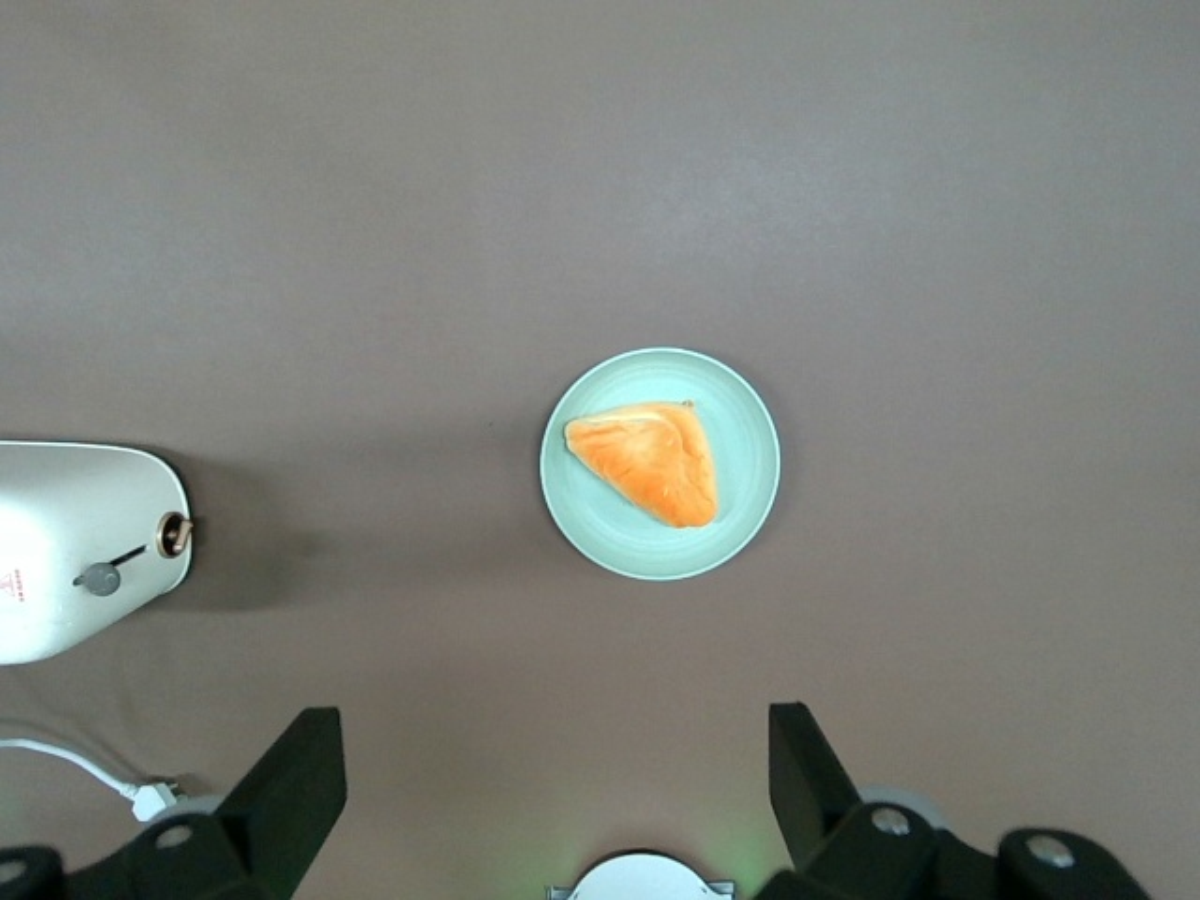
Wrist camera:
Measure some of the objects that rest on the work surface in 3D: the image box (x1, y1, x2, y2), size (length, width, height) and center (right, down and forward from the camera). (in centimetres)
1. light green plate: [540, 349, 780, 579], [19.8, 19.6, 2.2], [5.2, 1.4, 61.9] cm

